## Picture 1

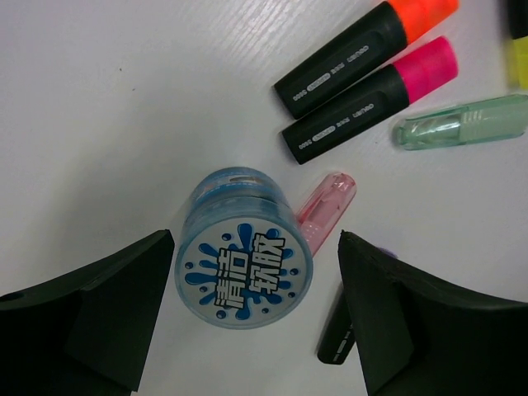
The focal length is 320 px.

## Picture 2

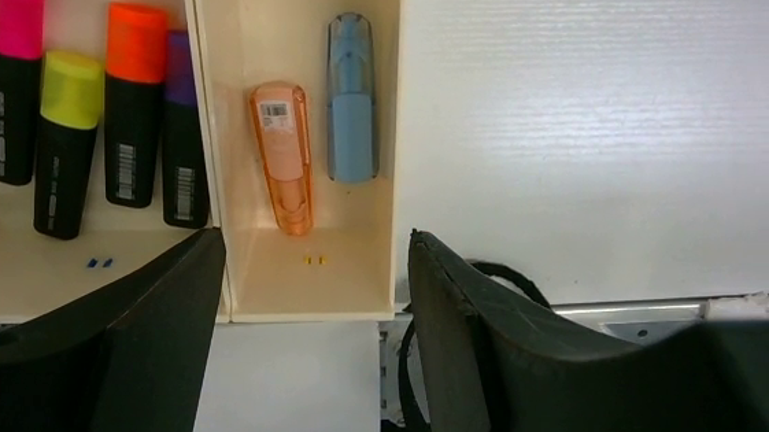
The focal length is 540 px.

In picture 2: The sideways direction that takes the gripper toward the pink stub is left.
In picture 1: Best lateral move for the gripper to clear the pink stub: left.
